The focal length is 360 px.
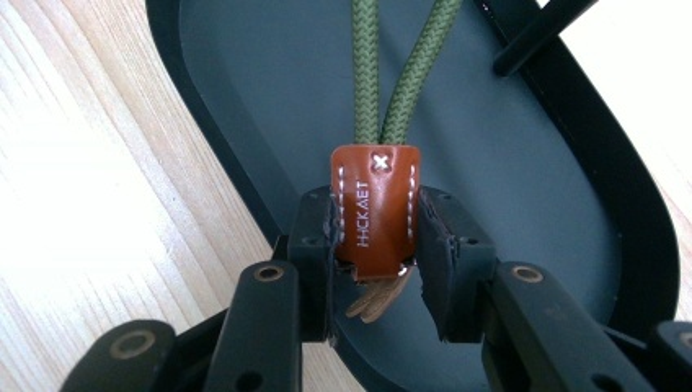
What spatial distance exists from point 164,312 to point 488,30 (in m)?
0.221

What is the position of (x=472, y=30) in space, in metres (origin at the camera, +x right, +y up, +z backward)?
(0.066, 0.086, -0.183)

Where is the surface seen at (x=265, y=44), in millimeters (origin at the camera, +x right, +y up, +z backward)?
(-42, 79, -185)

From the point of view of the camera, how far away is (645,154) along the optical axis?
0.180m

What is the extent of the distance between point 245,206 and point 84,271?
0.297ft

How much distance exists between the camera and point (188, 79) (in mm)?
185

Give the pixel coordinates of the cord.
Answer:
(366, 74)

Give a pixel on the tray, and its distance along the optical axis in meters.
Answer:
(523, 164), 0.179 meters

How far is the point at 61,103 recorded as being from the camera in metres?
0.186

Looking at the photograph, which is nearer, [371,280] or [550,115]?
[371,280]

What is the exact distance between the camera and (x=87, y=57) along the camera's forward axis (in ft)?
0.614

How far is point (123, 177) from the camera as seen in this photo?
7.25 inches

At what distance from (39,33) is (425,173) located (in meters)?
0.217

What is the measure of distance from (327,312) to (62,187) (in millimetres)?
181

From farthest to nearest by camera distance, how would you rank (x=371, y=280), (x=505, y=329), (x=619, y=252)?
(x=619, y=252)
(x=371, y=280)
(x=505, y=329)

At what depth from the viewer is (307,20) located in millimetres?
186

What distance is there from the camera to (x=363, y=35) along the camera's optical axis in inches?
3.57

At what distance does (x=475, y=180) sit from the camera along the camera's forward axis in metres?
0.179

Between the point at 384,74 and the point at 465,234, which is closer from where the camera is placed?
the point at 465,234
